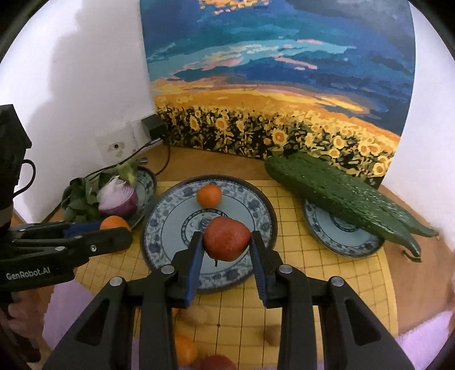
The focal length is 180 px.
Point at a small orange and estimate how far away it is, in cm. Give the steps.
Pixel: (209, 195)
Endpoints: (198, 203), (221, 189)
Size in pixels = √((221 - 198)² + (203 - 189)²) = 27 px
True size ≈ 3.5 cm
Depth = focal length · true size / size in pixels = 180 · 3.5 / 27 = 23.3 cm
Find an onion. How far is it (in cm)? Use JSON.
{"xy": [119, 199], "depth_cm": 21.0}
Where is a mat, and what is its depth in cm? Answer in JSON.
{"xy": [312, 270], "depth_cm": 17.4}
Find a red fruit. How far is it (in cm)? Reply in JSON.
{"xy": [227, 238], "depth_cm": 10.4}
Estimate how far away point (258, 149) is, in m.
0.319
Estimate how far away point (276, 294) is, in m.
0.067
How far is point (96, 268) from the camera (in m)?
0.187
